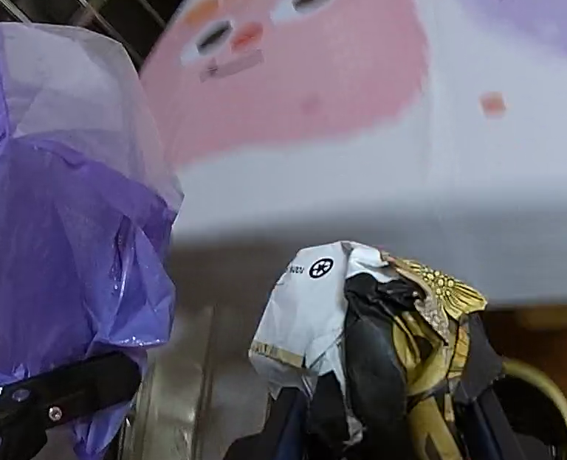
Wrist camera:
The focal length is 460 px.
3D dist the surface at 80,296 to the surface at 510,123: 20.2 centimetres.
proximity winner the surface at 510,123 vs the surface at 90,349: The surface at 90,349.
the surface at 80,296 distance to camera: 14.8 centimetres.
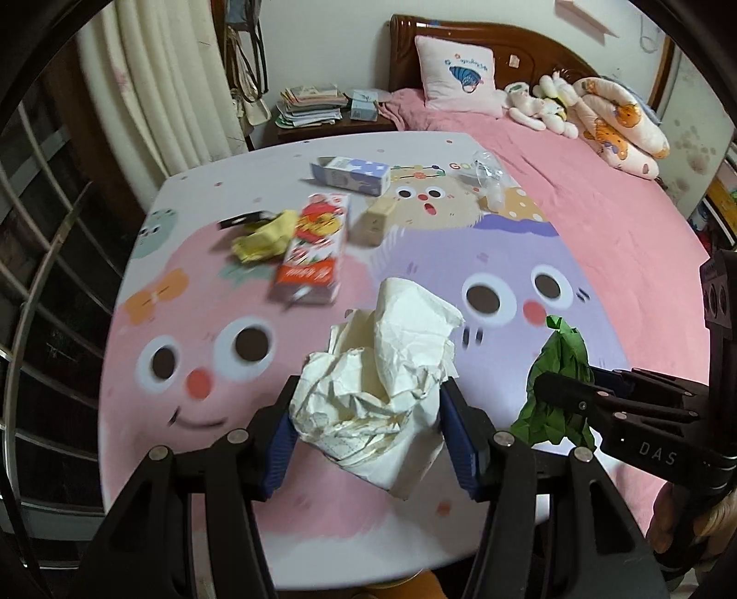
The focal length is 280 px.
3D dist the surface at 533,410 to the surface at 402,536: 14.4 centimetres.
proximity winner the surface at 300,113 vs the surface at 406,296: The surface at 406,296.
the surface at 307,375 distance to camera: 9.7 centimetres.
